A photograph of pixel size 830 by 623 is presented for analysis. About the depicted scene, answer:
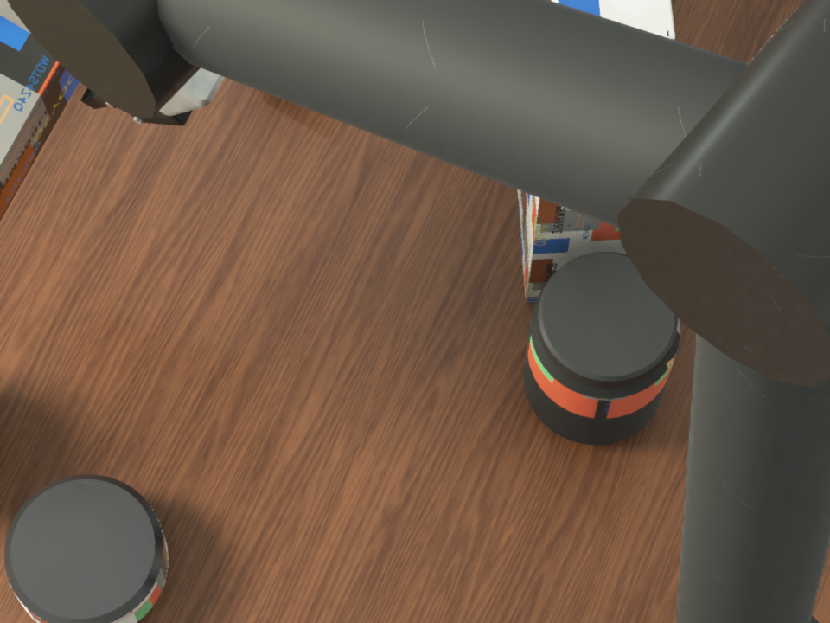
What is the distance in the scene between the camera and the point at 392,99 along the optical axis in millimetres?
684

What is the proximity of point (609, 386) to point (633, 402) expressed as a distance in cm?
2.9

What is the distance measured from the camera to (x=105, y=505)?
117.9 centimetres

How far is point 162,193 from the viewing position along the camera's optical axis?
1287mm

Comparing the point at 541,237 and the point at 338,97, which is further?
the point at 541,237

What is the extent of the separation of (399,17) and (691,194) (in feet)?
0.440

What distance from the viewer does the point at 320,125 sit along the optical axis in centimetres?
130.3

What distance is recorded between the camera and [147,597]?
116.9 cm

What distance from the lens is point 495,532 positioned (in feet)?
3.971

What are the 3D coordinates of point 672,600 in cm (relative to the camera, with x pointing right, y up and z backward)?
(14.0, -15.7, -119.6)

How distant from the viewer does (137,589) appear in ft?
3.812

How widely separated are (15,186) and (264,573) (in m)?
0.259

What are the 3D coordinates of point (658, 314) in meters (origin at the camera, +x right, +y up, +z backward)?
(0.127, -0.002, -1.148)

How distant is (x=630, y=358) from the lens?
44.85 inches

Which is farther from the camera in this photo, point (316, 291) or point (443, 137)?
point (316, 291)

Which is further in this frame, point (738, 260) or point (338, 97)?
point (338, 97)

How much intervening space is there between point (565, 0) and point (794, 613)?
0.954 feet
